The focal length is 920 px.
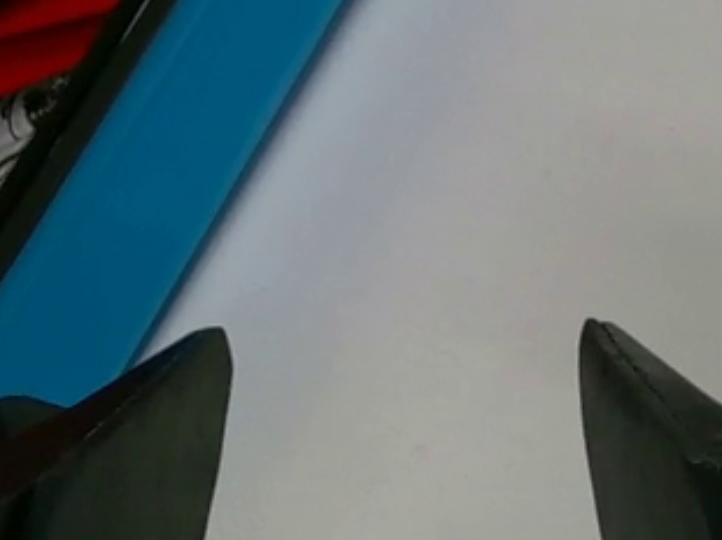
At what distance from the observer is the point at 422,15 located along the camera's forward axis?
0.436 meters

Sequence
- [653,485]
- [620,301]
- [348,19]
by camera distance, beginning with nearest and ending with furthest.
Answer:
[653,485]
[620,301]
[348,19]

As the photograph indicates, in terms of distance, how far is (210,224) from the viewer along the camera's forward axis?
451 mm

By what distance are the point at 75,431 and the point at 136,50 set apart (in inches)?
11.12

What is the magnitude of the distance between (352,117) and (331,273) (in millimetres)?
79

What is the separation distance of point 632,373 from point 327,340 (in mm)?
284

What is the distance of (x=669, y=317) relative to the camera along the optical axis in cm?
32.5

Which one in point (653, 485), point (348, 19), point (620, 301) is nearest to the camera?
point (653, 485)

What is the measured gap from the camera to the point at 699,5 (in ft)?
1.197

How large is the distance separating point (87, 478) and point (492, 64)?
0.343 m

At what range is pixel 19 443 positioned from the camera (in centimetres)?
10.1

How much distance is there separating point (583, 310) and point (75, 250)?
7.90 inches

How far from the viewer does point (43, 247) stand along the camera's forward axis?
1.190ft

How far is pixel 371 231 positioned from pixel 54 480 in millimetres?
320

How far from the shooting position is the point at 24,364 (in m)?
0.381

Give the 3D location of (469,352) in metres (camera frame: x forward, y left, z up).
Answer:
(0.360, -0.043, -0.032)

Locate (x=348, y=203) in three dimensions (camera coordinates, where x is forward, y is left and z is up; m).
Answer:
(0.417, 0.005, 0.030)

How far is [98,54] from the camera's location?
1.161 ft

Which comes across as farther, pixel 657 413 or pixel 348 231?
pixel 348 231

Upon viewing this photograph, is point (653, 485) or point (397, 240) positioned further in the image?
point (397, 240)

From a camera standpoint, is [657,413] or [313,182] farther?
[313,182]

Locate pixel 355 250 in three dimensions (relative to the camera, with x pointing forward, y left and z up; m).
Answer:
(0.405, 0.002, 0.009)

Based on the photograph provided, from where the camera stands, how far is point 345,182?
1.383 ft
